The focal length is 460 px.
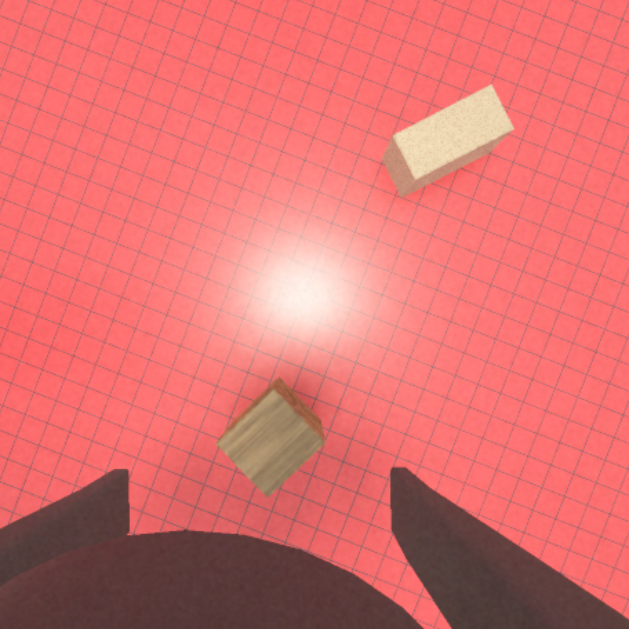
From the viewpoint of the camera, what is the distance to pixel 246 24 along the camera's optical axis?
302mm

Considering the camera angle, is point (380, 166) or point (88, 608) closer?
point (88, 608)

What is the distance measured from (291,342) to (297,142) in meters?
0.128

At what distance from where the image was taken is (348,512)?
0.293 meters

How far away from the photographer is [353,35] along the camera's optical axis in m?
0.304

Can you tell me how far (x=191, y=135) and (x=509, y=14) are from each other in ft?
0.712

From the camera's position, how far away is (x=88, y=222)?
0.968ft

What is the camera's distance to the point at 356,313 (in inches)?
11.72

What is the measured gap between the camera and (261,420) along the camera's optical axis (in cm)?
23.3

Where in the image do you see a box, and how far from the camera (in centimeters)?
(446, 141), 26.5 centimeters

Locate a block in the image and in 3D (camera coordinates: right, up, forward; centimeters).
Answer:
[272,437], at (-2.2, -6.3, 23.3)

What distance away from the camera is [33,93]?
11.69 inches

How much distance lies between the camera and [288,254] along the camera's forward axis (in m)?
0.298

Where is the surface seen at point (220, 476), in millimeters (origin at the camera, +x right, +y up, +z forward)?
(-61, -105, 292)

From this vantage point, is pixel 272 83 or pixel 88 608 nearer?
pixel 88 608

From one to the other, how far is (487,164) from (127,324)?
0.252 metres

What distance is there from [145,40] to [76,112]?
0.064 m

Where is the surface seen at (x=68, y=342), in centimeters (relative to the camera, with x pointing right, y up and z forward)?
(-15.9, -1.8, 29.2)
